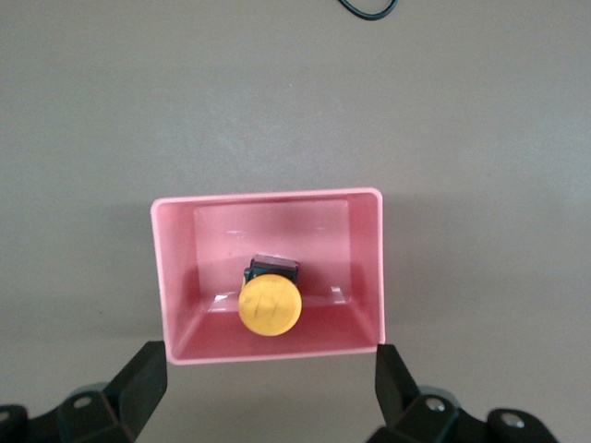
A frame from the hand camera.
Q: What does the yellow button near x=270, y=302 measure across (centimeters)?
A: 3.8
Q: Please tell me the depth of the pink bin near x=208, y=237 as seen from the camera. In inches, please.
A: 11.4
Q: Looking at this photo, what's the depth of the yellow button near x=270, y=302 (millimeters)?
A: 217
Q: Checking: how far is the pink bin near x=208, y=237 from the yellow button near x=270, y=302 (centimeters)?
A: 9.9
